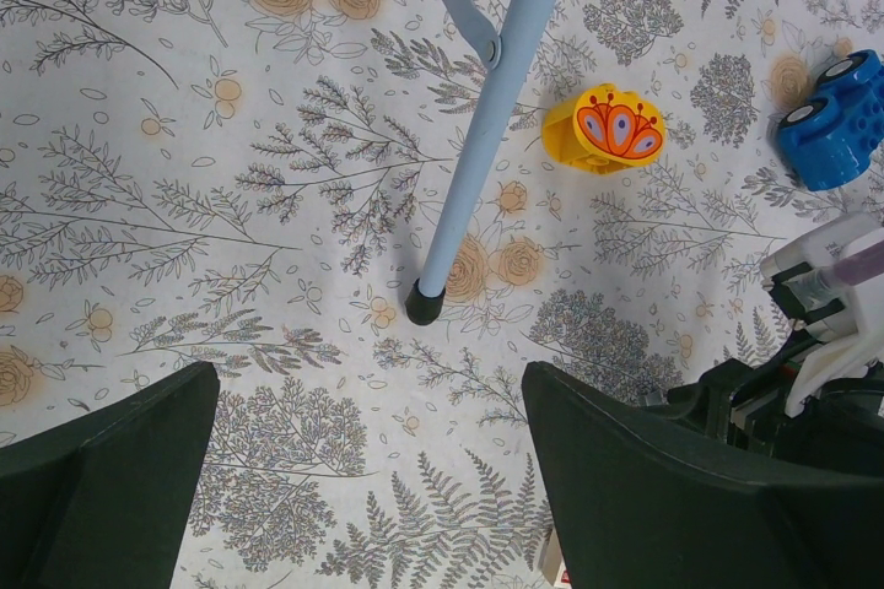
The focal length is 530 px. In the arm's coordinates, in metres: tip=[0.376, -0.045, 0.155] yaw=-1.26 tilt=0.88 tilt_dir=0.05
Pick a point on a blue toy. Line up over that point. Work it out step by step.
Blue toy: at (831, 134)
Going straight down, the gripper lands at: (299, 325)
Gap right in the picture ≈ 0.340 m
Gap up in the picture ≈ 0.120 m
Picture right, in the arm's axes = (cos(yaw), sin(yaw)) = (cos(-1.26), sin(-1.26)) = (0.306, -0.952)
Picture up, in the arm's axes = (-sin(yaw), cos(yaw)) = (0.952, 0.306)
Move = gap right * picture right + gap up * picture up = 0.340 * (0.306, -0.952) + 0.120 * (0.952, 0.306) = (0.218, -0.287) m
Target = tip + move = (0.376, -0.045) + (0.218, -0.287) = (0.594, -0.332) m
Distance to move = sqrt(0.218^2 + (-0.287)^2) = 0.360 m
Lined up before the move (within 0.02 m)? 0.360 >= 0.02, so no
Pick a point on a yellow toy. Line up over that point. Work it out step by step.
Yellow toy: at (604, 131)
Going straight down, the gripper lands at: (299, 325)
Gap right in the picture ≈ 0.167 m
Gap up in the picture ≈ 0.109 m
Picture right, in the arm's axes = (cos(yaw), sin(yaw)) = (cos(-1.26), sin(-1.26)) = (0.306, -0.952)
Picture up, in the arm's axes = (-sin(yaw), cos(yaw)) = (0.952, 0.306)
Move = gap right * picture right + gap up * picture up = 0.167 * (0.306, -0.952) + 0.109 * (0.952, 0.306) = (0.155, -0.126) m
Target = tip + move = (0.376, -0.045) + (0.155, -0.126) = (0.531, -0.171) m
Distance to move = sqrt(0.155^2 + (-0.126)^2) = 0.200 m
Lined up before the move (within 0.02 m)? 0.200 >= 0.02, so no
